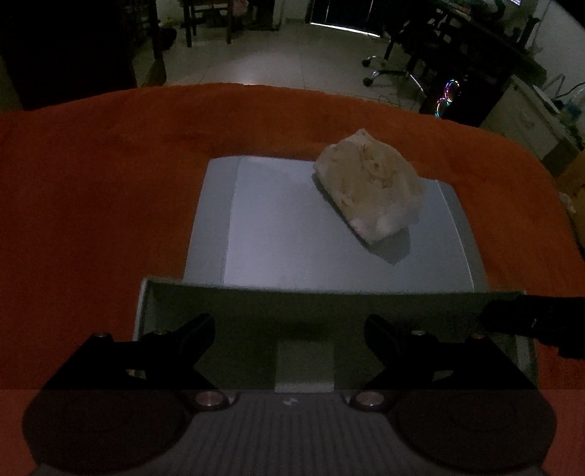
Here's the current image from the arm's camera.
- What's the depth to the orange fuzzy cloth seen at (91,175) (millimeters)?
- 357 mm
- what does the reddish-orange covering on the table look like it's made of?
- fabric
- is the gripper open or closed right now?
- it's open
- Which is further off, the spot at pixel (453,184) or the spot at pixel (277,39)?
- the spot at pixel (277,39)
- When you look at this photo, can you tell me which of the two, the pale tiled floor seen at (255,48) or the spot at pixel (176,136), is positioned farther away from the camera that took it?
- the pale tiled floor seen at (255,48)
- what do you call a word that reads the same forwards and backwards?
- a palindrome
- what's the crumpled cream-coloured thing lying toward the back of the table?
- a crumpled cloth or paper
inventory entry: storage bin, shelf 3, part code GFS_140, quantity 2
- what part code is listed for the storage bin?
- the part code listed is GFS_140.
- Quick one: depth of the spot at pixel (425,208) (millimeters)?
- 399 mm
